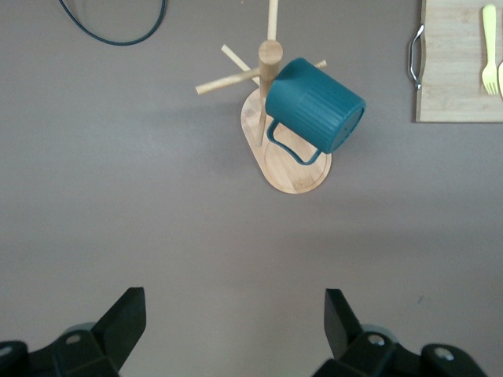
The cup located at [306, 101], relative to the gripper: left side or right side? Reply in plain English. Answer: The answer is right.
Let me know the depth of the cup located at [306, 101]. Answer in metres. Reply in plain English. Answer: Close to 0.346m.
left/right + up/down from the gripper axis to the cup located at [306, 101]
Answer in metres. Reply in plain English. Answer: You'd move 0.070m right and 0.148m up.
